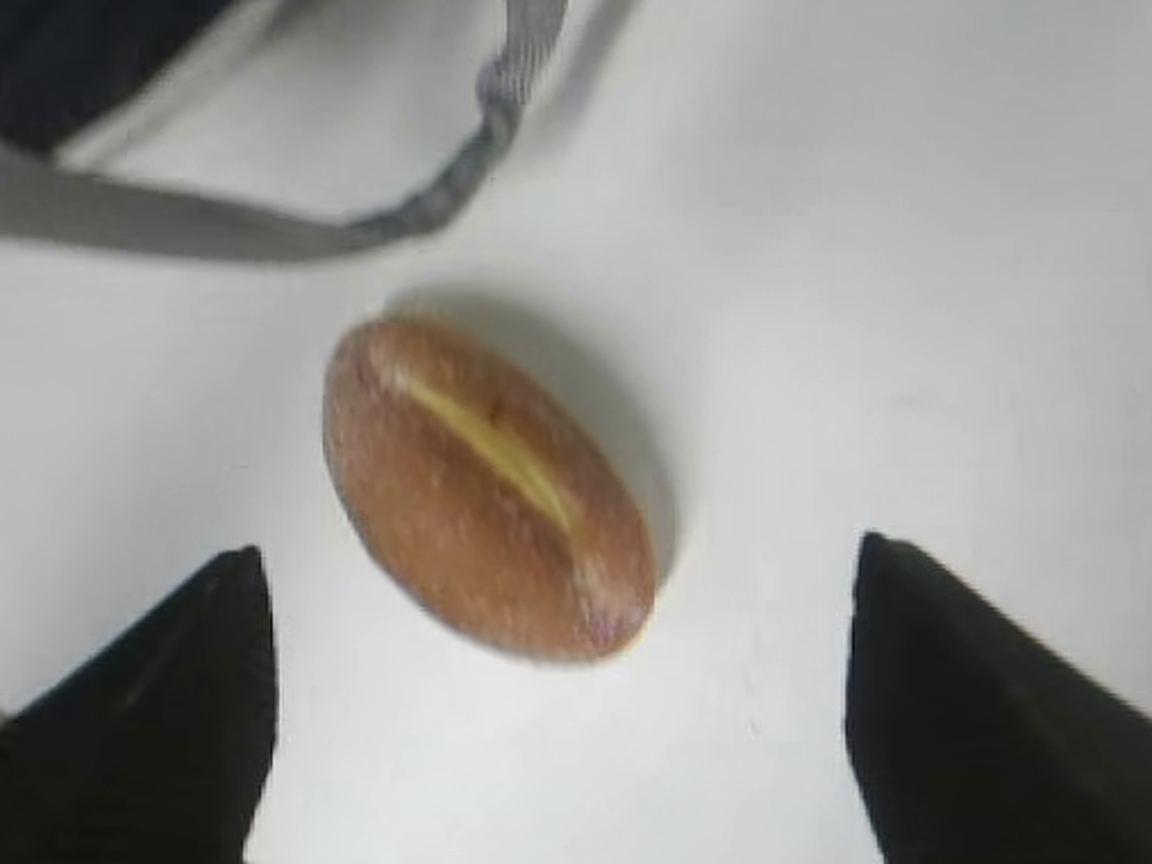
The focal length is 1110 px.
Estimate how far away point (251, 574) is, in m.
0.11
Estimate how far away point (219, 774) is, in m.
0.10
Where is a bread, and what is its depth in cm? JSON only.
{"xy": [485, 501], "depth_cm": 27.3}
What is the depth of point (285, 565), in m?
0.35
